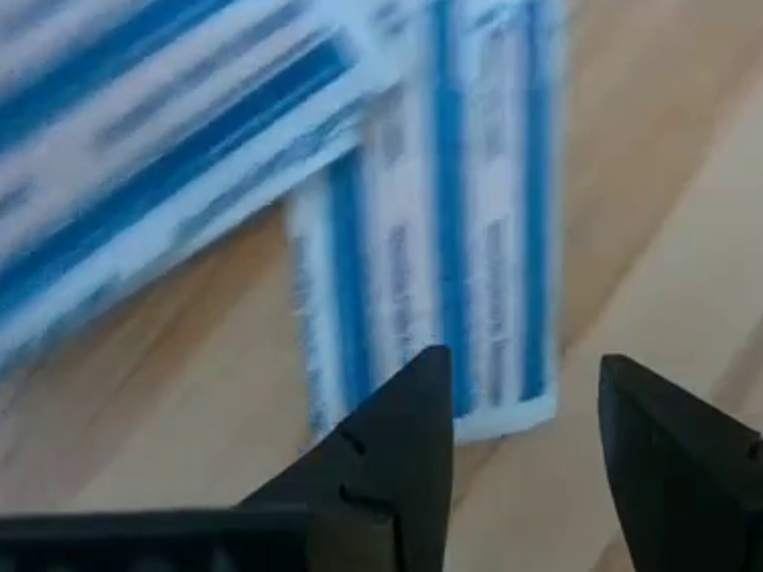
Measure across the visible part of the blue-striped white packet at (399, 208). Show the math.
Real size ~ 5.3 cm
Opposite edges: (290, 206), (558, 213)
Apparent size = sqrt((558 - 290)**2 + (213 - 206)**2) = 268 px
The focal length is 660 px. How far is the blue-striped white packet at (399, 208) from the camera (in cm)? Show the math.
Distance = focal length * real size / apparent size = 660 * 5.3 / 268 = 13.1 cm
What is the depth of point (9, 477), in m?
0.11
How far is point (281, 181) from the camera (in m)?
0.11
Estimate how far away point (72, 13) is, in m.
0.09
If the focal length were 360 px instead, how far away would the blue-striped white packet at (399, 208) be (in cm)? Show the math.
Distance = focal length * real size / apparent size = 360 * 5.3 / 268 = 7.1 cm
